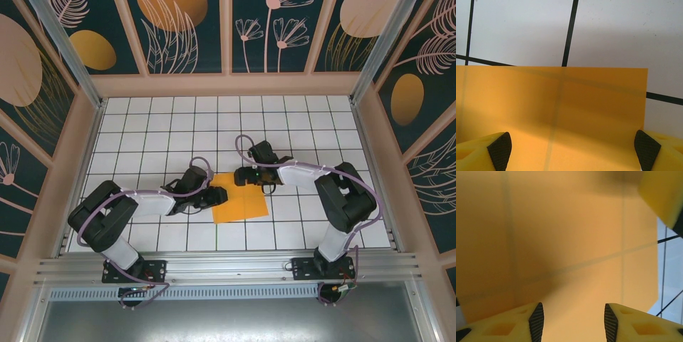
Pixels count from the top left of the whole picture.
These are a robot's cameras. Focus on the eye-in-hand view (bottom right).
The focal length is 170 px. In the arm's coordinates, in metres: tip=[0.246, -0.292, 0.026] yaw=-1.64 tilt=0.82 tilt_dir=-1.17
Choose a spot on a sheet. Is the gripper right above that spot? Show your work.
Sheet: at (563, 231)
Where the gripper would land: (555, 301)
Error right in the image ≈ 0.007 m
Error up in the image ≈ 0.044 m
Image right, in the arm's axes = (cos(yaw), sin(yaw)) = (cos(-1.64), sin(-1.64)) = (-0.069, -0.998)
Image up, in the arm's axes = (-sin(yaw), cos(yaw)) = (0.998, -0.069)
Move = error right · image right + error up · image up = 0.007 · (-0.069, -0.998) + 0.044 · (0.998, -0.069) = (0.043, -0.010) m
Goal = tip + move = (0.246, -0.292) + (0.043, -0.010) = (0.289, -0.302) m
Distance to move = √(0.043² + (-0.010)²) = 0.044 m
Lined up (within 0.02 m)? 0.044 ≥ 0.02, so no
